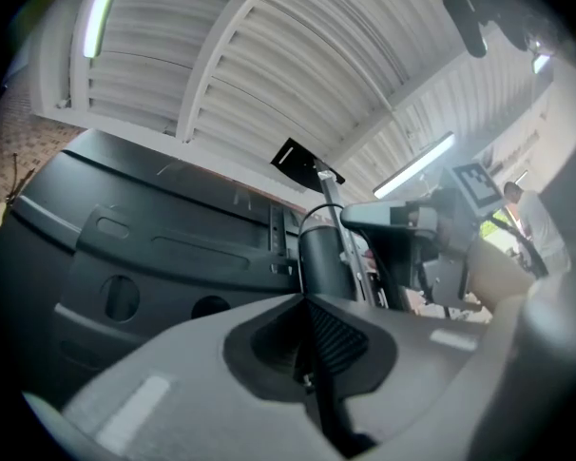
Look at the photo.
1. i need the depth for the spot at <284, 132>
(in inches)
45.7
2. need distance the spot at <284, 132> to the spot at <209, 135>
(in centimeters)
70.8
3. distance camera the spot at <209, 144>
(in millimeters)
1160
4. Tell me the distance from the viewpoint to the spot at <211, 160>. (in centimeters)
107.4
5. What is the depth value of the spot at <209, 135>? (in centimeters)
109.3
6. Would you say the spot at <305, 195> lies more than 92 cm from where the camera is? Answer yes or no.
yes
